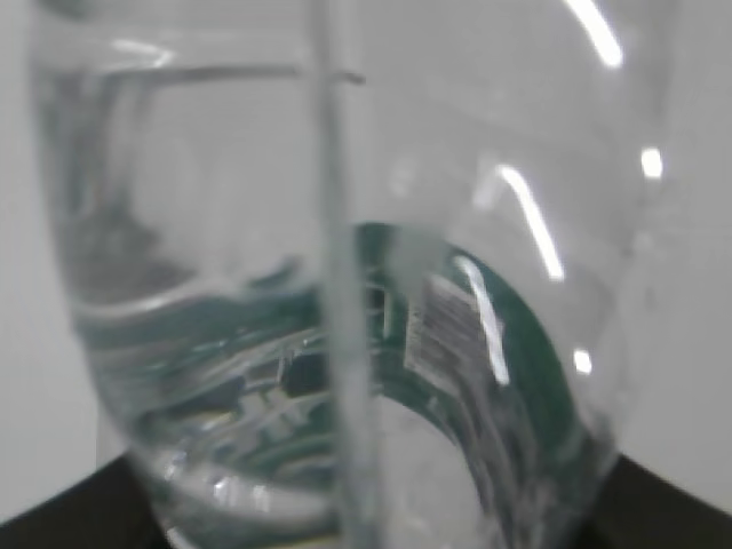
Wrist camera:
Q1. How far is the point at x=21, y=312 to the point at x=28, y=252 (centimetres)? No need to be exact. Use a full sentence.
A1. As the crow flies, the point at x=21, y=312 to the point at x=28, y=252 is 4 cm.

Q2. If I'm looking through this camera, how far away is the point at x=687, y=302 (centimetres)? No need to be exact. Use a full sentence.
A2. The range from the camera to the point at x=687, y=302 is 29 cm.

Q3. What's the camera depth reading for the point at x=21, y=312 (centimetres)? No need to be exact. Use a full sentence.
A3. The camera is separated from the point at x=21, y=312 by 34 cm.

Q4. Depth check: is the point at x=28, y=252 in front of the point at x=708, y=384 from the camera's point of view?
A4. Nope

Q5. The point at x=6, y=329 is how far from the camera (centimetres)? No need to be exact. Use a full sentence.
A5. Along the camera's viewing axis, the point at x=6, y=329 is 33 cm out.

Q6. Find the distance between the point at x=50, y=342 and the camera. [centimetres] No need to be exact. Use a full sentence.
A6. The point at x=50, y=342 has a depth from the camera of 36 cm.

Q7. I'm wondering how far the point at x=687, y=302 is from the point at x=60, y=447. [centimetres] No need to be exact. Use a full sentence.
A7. The point at x=687, y=302 lies at a distance from the point at x=60, y=447 of about 37 cm.

